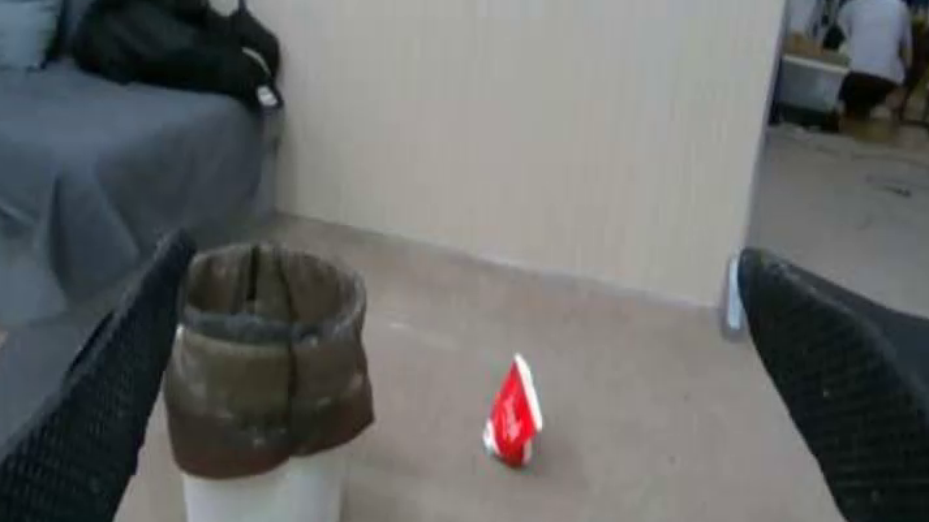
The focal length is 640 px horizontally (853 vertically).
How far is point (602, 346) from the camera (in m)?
1.346
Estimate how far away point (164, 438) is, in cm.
97.1
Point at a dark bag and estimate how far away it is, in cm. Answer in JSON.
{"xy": [150, 27], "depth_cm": 150.1}
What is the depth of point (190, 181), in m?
1.321
